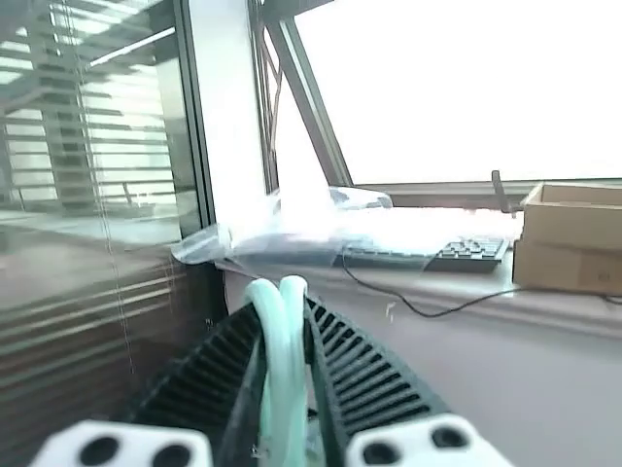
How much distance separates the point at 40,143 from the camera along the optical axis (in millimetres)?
607

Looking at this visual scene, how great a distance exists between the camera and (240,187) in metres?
0.842

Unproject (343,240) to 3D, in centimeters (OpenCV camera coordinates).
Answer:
(5.3, 1.9, 66.7)

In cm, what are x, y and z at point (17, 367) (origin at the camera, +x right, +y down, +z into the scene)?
(-40.2, 19.1, 60.8)

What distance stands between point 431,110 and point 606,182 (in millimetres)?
301

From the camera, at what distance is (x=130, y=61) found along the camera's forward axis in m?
0.692

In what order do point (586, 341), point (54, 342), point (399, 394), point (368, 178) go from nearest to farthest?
point (399, 394) → point (586, 341) → point (54, 342) → point (368, 178)

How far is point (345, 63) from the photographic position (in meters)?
0.862

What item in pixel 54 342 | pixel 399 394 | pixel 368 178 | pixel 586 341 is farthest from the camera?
pixel 368 178

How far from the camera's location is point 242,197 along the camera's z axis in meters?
0.848

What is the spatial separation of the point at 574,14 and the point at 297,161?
1.759 feet

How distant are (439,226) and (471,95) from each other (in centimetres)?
24.1

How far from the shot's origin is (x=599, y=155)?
27.05 inches

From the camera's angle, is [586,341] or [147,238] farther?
[147,238]

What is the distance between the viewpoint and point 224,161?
0.813m

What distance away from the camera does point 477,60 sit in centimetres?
73.0

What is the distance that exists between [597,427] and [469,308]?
183 mm

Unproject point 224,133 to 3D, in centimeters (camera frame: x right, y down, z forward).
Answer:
(-15.5, -17.4, 80.9)

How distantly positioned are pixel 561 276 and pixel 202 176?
1.864 feet

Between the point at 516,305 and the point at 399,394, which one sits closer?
the point at 399,394

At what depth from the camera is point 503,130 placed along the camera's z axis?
0.750m

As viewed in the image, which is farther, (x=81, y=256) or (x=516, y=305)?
(x=81, y=256)

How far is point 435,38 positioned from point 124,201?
0.582 meters
